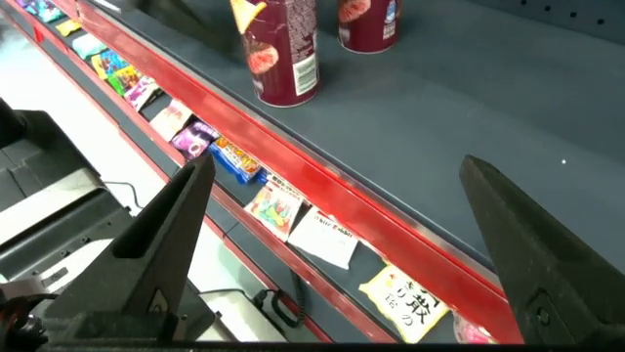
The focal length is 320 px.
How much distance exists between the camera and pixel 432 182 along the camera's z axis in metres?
0.244

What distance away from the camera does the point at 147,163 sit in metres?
1.358

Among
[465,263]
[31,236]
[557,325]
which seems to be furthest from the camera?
[31,236]

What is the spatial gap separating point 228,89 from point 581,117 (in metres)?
0.322

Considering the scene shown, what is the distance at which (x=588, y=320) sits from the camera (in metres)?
0.065

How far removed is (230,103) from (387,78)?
0.156 meters

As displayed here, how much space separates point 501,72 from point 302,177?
0.218 meters

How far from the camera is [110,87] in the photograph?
1012mm

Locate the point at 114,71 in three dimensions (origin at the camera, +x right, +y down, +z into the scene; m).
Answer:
(-0.602, -0.330, 1.017)

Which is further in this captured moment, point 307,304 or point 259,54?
point 307,304

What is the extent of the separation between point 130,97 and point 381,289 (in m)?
0.883

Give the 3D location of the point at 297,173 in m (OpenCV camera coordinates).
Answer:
(-0.008, -0.003, 0.287)

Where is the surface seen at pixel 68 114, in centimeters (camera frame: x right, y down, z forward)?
(-122.6, -32.0, 167.3)

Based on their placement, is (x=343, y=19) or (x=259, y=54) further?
(x=343, y=19)

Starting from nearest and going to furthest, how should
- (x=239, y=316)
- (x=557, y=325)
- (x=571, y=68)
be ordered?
(x=557, y=325) < (x=571, y=68) < (x=239, y=316)

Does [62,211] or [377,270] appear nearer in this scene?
[62,211]

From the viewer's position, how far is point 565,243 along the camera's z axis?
8.0 centimetres

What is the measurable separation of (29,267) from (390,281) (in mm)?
523

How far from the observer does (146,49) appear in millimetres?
401

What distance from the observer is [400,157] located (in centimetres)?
26.1

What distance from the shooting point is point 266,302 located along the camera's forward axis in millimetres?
1013

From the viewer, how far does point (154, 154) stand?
1.342 m

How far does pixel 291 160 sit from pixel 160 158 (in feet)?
3.906
